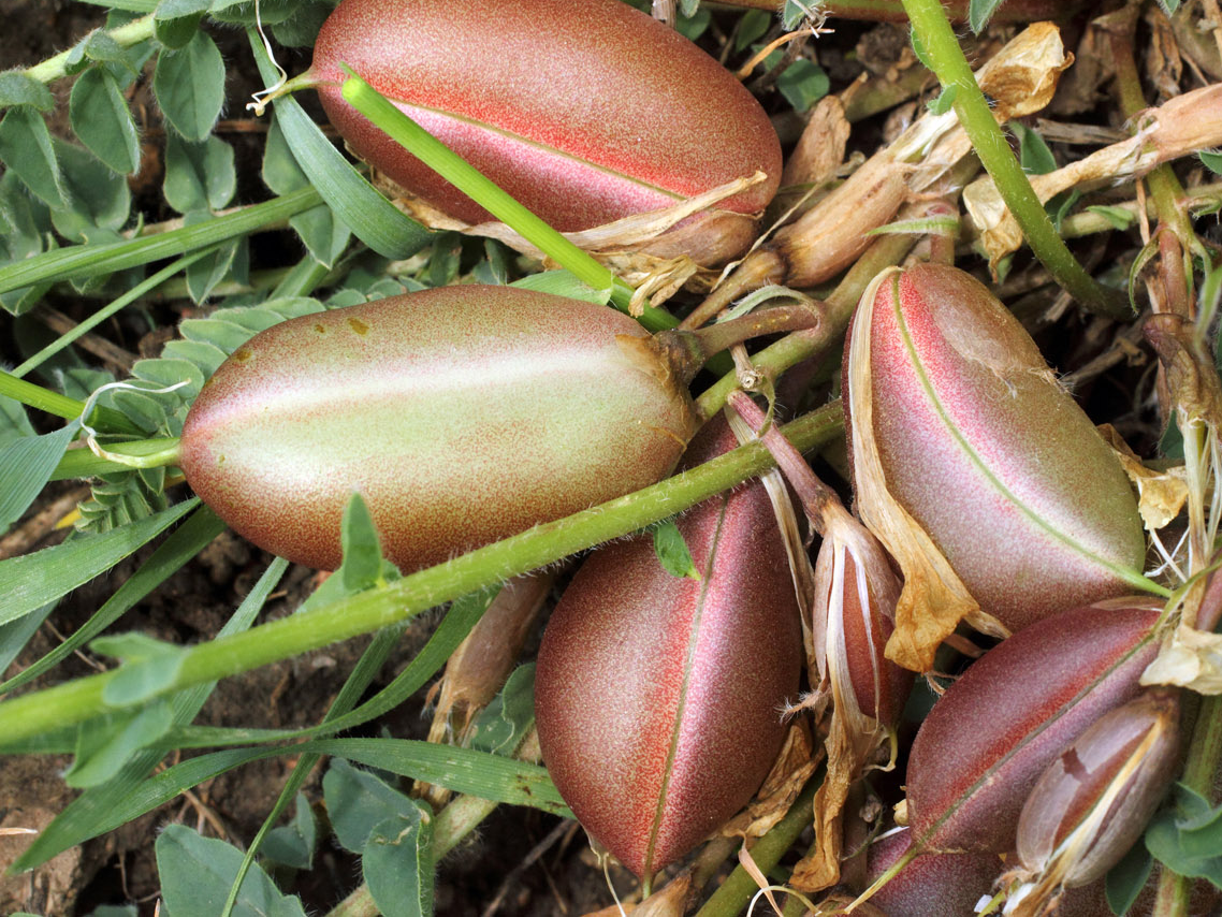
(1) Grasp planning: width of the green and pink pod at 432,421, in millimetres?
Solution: 13mm
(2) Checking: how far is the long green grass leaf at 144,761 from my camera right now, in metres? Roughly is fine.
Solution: 0.08m
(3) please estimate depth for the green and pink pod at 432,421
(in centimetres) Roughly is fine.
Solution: 8cm
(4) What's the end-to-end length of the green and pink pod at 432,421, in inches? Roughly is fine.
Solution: 1in
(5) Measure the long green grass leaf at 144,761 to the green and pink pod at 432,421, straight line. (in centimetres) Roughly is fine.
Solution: 2cm
